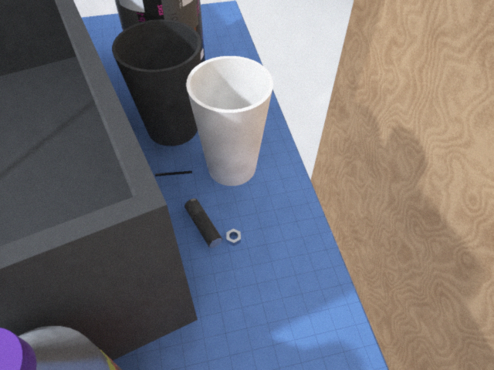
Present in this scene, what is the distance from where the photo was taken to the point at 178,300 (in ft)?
0.90

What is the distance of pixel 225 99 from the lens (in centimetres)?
38.0

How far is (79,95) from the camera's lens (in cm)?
47.7

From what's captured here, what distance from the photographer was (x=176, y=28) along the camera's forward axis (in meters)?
0.39

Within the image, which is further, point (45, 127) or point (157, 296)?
point (45, 127)

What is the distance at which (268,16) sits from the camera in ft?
6.60

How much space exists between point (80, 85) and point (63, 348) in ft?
1.25

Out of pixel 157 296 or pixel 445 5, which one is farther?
pixel 445 5

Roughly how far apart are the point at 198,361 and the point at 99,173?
0.21m

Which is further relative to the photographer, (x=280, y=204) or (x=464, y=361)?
(x=464, y=361)

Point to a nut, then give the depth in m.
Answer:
(235,233), 0.367 m

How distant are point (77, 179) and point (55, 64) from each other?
0.20 m

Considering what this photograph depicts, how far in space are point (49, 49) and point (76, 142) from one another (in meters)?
0.15

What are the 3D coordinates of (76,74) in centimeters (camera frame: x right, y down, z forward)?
(-21.5, -14.0, 50.0)

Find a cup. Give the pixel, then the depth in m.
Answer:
(160, 86), 0.356 m

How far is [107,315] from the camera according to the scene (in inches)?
9.57

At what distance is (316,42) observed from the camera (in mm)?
1884

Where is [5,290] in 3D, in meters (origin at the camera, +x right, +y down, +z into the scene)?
(-0.109, 0.048, 0.179)

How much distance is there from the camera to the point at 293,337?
31.6cm
